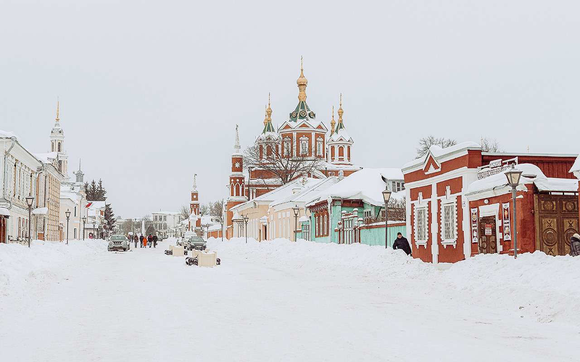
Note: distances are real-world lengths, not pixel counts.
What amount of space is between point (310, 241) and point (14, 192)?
19857 mm

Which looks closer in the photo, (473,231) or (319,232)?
(473,231)

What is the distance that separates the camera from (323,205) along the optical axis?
47.3 meters

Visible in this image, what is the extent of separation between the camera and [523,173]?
2034 cm

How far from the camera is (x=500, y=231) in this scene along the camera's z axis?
22.0 m

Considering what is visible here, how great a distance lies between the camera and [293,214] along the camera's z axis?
57.9 metres

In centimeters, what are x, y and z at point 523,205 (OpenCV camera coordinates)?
(706, 73, 2042)

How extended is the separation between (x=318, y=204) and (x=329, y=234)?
11.8 feet

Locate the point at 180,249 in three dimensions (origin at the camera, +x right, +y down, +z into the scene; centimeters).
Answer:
(-669, 420, 4131)

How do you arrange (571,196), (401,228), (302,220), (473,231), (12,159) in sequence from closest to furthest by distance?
(571,196)
(473,231)
(401,228)
(12,159)
(302,220)

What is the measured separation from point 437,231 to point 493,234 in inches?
189

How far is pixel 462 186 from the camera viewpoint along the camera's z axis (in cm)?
2486

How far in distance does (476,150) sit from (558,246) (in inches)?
217

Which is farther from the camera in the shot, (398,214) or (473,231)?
(398,214)

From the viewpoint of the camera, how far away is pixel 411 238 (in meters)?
30.4

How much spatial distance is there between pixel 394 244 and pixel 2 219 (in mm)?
20975

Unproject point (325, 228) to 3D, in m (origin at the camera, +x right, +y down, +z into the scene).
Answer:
(2.47, 3.29, 46.97)

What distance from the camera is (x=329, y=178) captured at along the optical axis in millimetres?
60969

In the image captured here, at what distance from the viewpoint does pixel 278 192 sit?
7350 cm

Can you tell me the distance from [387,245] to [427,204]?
11.4 ft

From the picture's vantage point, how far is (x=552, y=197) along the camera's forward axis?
20312mm

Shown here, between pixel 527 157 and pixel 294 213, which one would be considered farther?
pixel 294 213

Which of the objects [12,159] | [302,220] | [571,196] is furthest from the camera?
[302,220]
